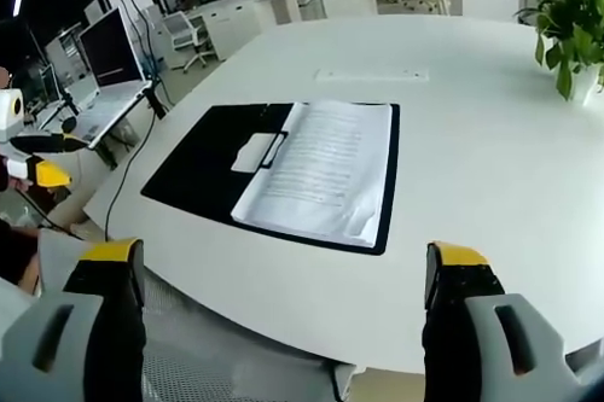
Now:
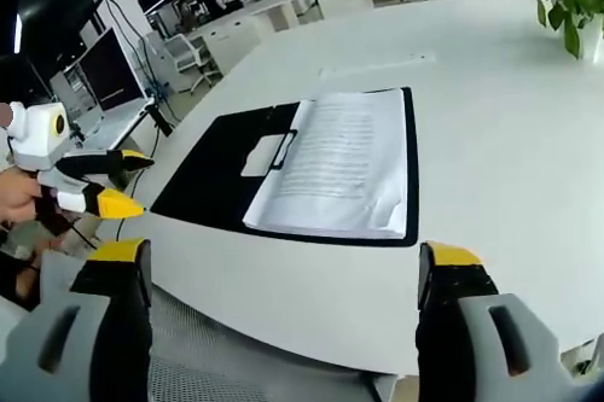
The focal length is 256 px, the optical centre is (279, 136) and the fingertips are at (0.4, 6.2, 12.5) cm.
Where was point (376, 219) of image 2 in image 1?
[351, 228]
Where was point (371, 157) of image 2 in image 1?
[354, 169]
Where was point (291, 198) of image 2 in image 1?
[277, 199]
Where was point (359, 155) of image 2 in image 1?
[343, 165]
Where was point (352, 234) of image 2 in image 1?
[329, 238]
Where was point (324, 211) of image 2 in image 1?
[306, 215]
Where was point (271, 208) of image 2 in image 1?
[257, 205]
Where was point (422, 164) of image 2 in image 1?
[399, 181]
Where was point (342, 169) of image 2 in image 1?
[326, 177]
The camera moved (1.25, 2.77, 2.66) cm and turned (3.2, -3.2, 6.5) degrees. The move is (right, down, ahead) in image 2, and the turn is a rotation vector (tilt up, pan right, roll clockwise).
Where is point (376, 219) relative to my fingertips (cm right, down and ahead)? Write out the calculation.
Match in image 1: (351, 228)
Lens distortion: small
Without the rotation = (351, 228) rotated by (-3.2, 3.2, -6.5) degrees = (380, 236)
Parallax in y = 236 - 219 = 17 px
Pixels from centre = 236 - 136 = 100 px
Depth = (focal length * move down - pixels from centre * move ahead) / parallax = (256 * 2.77 - 100 * 2.66) / 17 = (709.12 - 266) / 17 = 443.12 / 17 = 26.1 cm
Right of the camera: about 10.8 cm
Down from the camera: about 9.4 cm
Offset = (right, down, depth) - fingertips = (10.8, 9.4, 26.1) - (0.4, 6.2, 12.5) = (10.4, 3.2, 13.6) cm
Between the fingers? no
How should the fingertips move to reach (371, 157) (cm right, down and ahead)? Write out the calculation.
Match in image 1: (354, 169)
Lens distortion: small
Without the rotation = (354, 169) rotated by (-3.2, 3.2, -6.5) degrees = (375, 175)
Parallax in y = 175 - 157 = 18 px
Pixels from centre = 175 - 136 = 39 px
Depth = (focal length * move down - pixels from centre * move ahead) / parallax = (256 * 2.77 - 39 * 2.66) / 18 = (709.12 - 103.74) / 18 = 605.38 / 18 = 33.6 cm
Right of the camera: about 12.7 cm
Down from the camera: about 3.0 cm
Offset = (right, down, depth) - fingertips = (12.7, 3.0, 33.6) - (0.4, 6.2, 12.5) = (12.3, -3.2, 21.1) cm
Between the fingers? no
